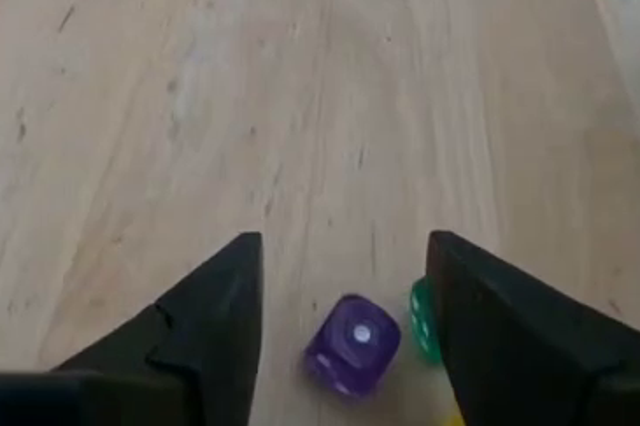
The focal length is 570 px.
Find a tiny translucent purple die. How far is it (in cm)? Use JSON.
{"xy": [353, 346], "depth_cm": 10.3}
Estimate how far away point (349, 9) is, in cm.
16.7
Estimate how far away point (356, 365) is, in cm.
10.2
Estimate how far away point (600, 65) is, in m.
0.171
